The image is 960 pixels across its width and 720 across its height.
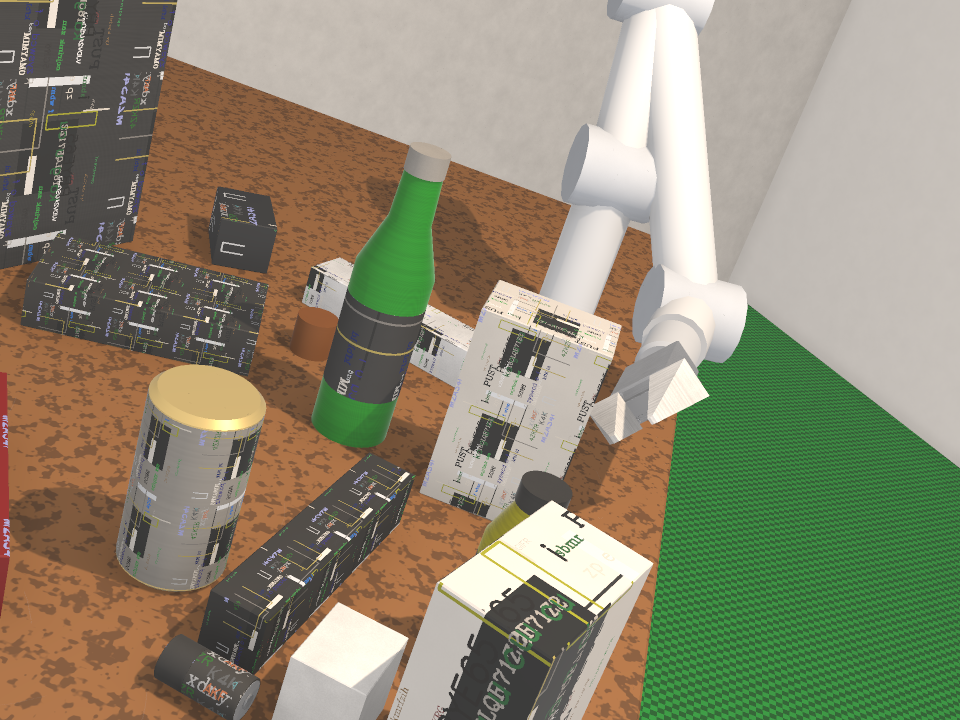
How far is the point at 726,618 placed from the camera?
2.53m

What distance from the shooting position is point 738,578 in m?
2.69

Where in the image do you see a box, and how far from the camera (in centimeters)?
(303, 564), 67.3 centimeters

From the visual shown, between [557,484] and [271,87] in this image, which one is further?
[271,87]

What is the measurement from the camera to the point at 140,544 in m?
0.67

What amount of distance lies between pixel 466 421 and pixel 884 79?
3515 mm

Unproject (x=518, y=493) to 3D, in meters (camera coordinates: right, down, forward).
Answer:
(0.021, 0.075, 0.647)

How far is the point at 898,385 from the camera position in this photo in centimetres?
384.2

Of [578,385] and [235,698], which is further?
[578,385]

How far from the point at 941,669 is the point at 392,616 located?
2.25m

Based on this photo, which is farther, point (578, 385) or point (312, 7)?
point (312, 7)

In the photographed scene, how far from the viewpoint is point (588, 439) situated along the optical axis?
1006 millimetres

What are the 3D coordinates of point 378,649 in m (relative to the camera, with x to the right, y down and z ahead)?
(-0.054, 0.153, 0.612)

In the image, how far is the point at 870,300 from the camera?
3.94 metres

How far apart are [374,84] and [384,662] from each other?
289.3 centimetres

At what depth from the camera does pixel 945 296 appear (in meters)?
3.70

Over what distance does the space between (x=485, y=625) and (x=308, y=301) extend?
619 mm

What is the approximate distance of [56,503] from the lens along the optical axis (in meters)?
0.72
